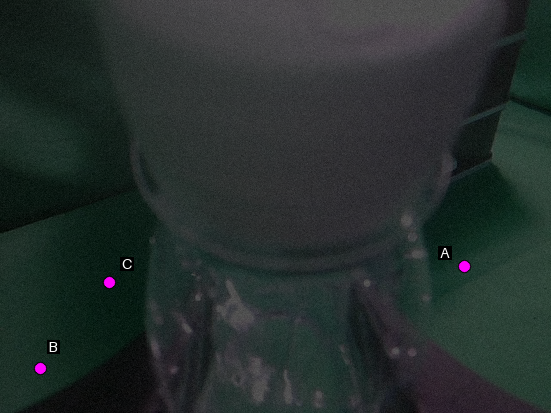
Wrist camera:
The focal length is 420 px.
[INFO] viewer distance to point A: 49 centimeters
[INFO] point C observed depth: 52 centimeters
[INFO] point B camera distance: 44 centimeters
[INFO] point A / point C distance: 42 centimeters
